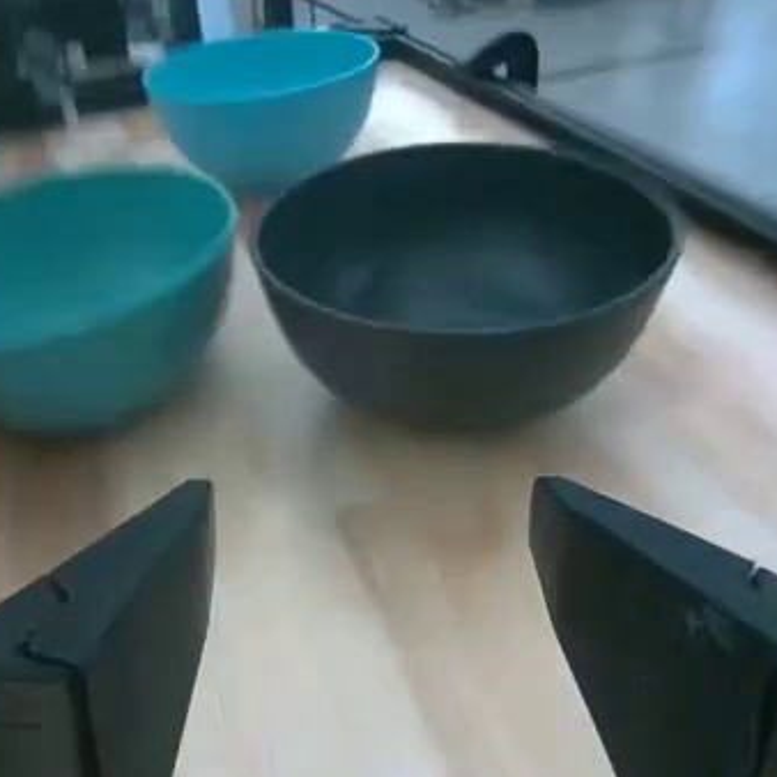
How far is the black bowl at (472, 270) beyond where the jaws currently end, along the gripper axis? 9.1 inches more.
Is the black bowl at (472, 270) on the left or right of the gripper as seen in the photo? The answer is right.
